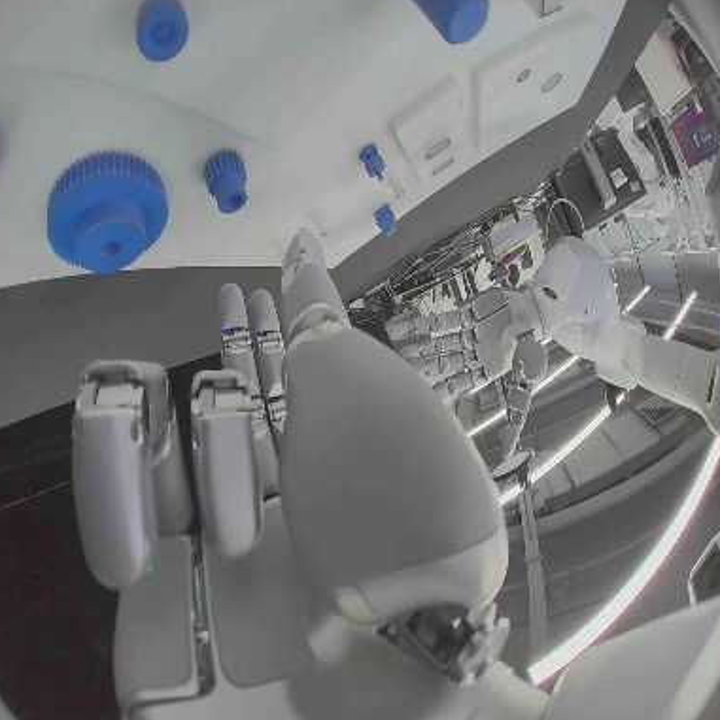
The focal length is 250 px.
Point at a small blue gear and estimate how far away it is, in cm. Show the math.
Position in the image: (229, 174)
Edges: (225, 150), (225, 212)
Apparent span = 212 − 150 = 62 px
True span ≈ 2.7 cm
Depth = focal length × true span ÷ apparent span = 250 × 2.7 ÷ 62 = 10.9 cm
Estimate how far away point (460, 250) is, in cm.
65.1
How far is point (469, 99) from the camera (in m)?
0.140
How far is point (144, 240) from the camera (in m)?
0.102
